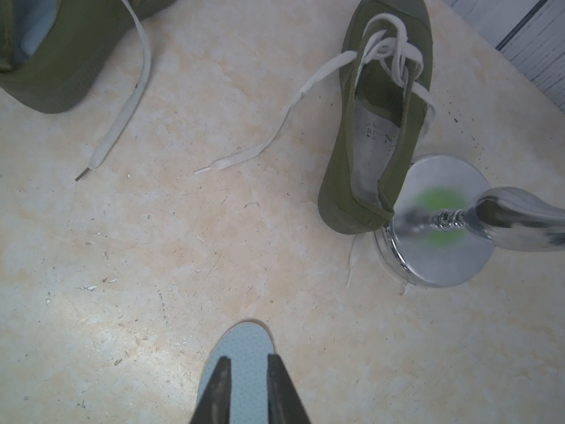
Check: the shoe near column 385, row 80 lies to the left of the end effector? no
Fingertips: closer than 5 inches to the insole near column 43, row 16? no
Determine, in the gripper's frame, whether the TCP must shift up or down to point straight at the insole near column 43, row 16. up
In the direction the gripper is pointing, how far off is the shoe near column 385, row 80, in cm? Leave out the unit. 20.8
